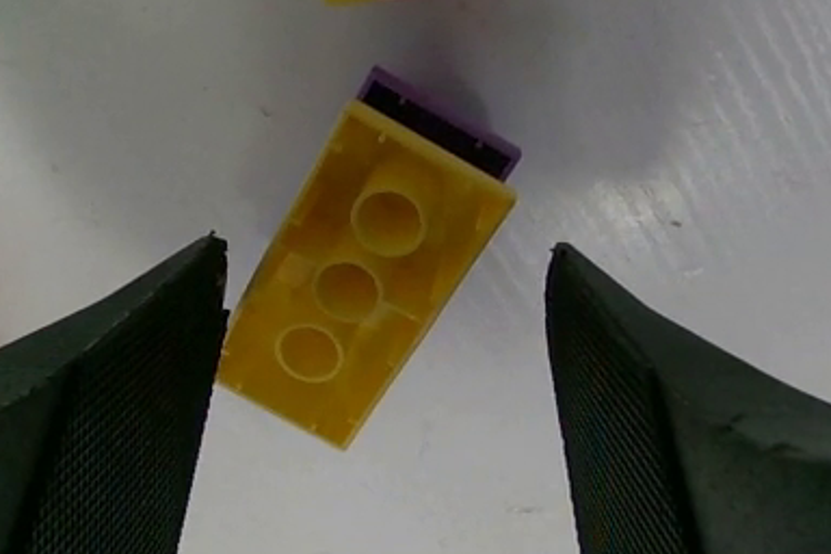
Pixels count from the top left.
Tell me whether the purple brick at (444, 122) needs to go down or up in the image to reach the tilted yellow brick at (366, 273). down
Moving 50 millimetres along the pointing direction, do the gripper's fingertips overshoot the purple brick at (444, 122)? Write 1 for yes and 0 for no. 1
